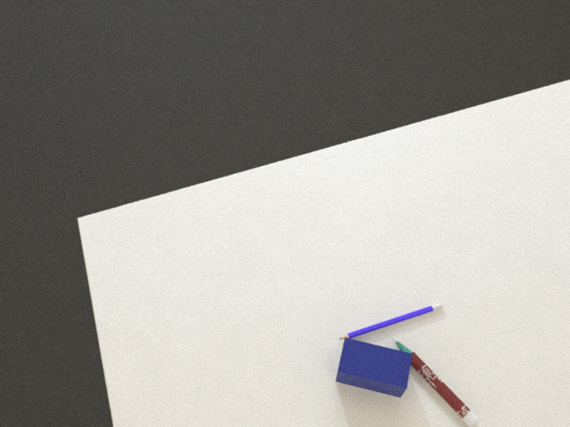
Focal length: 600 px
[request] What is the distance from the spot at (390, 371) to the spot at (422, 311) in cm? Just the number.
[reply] 11.6
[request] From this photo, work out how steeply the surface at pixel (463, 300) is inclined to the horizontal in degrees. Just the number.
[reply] 0
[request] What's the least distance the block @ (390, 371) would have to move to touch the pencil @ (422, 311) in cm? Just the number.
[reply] 1.2
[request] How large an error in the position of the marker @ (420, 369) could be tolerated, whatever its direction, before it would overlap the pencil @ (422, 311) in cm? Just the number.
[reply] 1.7
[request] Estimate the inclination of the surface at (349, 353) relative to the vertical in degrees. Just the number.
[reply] 90
